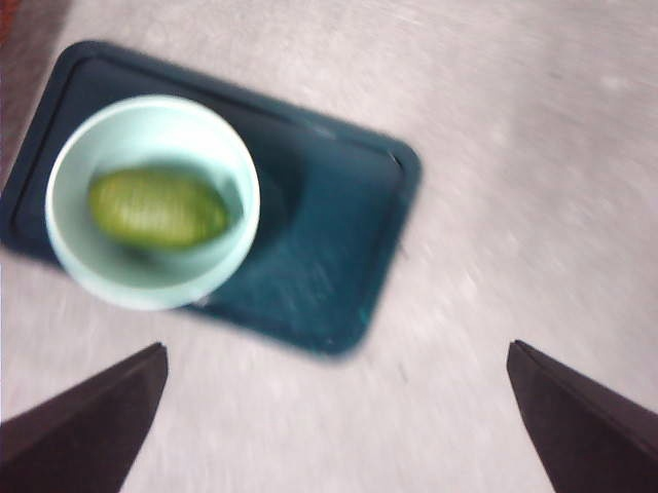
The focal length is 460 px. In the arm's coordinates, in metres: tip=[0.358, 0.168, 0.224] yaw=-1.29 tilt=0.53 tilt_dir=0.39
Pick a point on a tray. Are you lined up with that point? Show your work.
Tray: at (340, 247)
Where the gripper would land: (353, 333)
Offset right in the picture ≈ -0.009 m
Offset up in the picture ≈ 0.059 m
Picture right, in the arm's axes = (cos(yaw), sin(yaw)) = (cos(-1.29), sin(-1.29)) = (0.277, -0.961)
Picture up, in the arm's axes = (-sin(yaw), cos(yaw)) = (0.961, 0.277)
Move = offset right · picture right + offset up · picture up = -0.009 · (0.277, -0.961) + 0.059 · (0.961, 0.277) = (0.054, 0.025) m
Goal = tip + move = (0.358, 0.168) + (0.054, 0.025) = (0.412, 0.193) m
Length of the move = √(0.054² + 0.025²) = 0.060 m
Lined up (within 0.02 m)? 0.060 ≥ 0.02, so no
